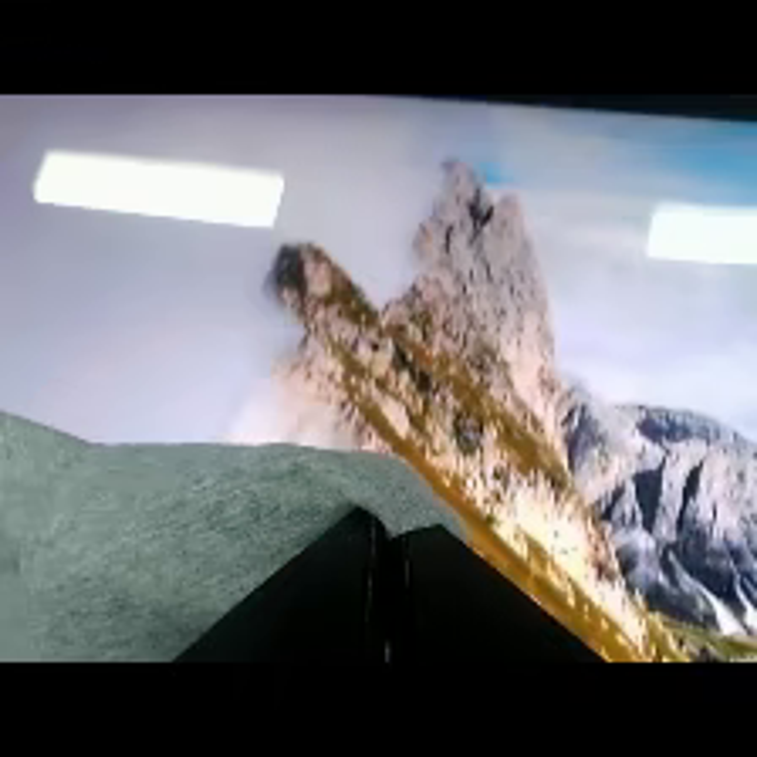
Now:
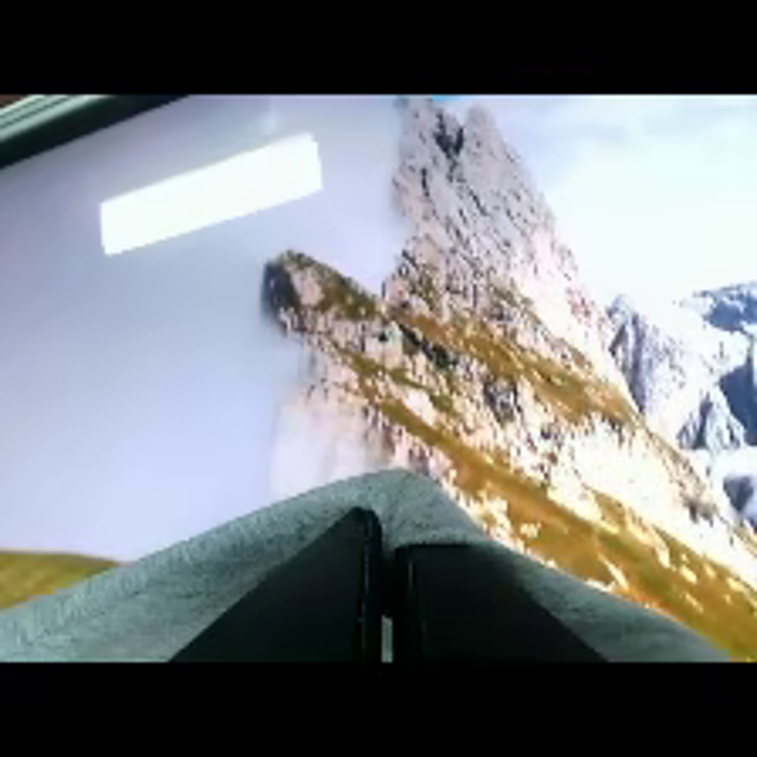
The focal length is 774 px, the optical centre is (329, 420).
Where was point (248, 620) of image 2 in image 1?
on the gripper
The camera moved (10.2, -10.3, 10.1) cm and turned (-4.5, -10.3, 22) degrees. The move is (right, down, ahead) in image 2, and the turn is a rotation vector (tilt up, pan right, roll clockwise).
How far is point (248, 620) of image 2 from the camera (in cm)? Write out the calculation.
Same point in image 1: it moves with the camera, so can't triangulate
Estimated depth ≈ 11.3 cm
